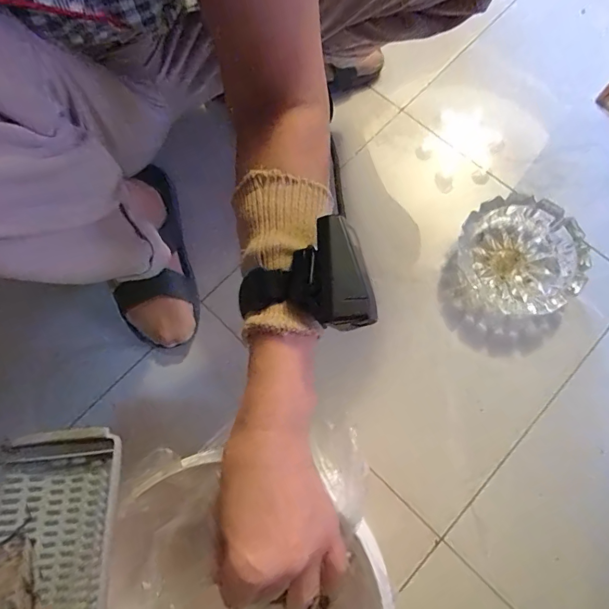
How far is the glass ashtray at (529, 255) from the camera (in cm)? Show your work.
Edge pixels: (452, 255), (590, 255)
Real size ≈ 17.3 cm
Size in the image = 590 - 452 = 138 px
Focal length ≈ 410 px
Depth = focal length × real size / size in the image = 410 × 17.3 / 138 = 51.4 cm
